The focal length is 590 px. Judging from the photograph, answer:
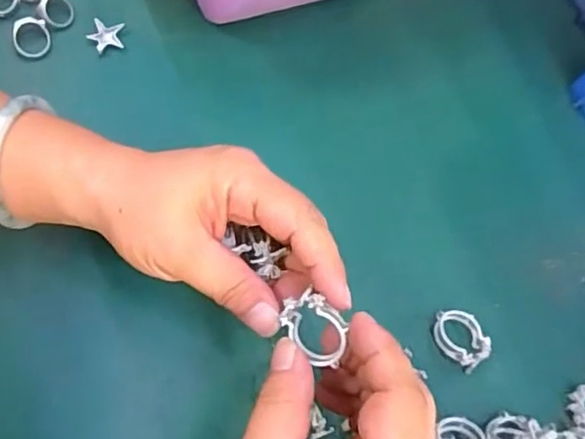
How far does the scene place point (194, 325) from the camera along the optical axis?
0.327 meters

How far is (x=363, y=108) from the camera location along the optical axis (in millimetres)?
402

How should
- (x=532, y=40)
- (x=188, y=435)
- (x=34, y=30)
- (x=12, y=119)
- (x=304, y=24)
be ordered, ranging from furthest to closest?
(x=532, y=40)
(x=304, y=24)
(x=34, y=30)
(x=188, y=435)
(x=12, y=119)

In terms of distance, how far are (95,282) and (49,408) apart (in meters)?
0.069

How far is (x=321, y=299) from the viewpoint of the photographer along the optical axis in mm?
253

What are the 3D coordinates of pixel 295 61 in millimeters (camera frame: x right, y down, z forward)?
(0, -104, 397)

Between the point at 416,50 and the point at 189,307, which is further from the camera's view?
the point at 416,50

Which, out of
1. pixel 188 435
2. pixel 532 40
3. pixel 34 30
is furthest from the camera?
pixel 532 40

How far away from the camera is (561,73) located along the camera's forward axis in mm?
469

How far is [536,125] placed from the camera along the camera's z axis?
1.484ft

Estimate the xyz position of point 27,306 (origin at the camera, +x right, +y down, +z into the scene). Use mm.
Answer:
(-143, 47, 302)

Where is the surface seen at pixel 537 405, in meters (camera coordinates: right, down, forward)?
(0.131, 0.103, 0.366)

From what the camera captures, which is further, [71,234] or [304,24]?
[304,24]

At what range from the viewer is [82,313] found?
0.309 m

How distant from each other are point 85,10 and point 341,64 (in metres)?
0.173

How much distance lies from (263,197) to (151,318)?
0.115 m

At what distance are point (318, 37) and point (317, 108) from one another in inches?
2.11

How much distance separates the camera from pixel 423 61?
1.423 ft

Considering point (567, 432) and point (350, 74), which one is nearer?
point (567, 432)

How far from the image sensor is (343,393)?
0.895ft

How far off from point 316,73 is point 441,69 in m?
0.094

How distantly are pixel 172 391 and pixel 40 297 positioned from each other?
8.7cm

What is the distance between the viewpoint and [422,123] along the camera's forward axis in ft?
1.364
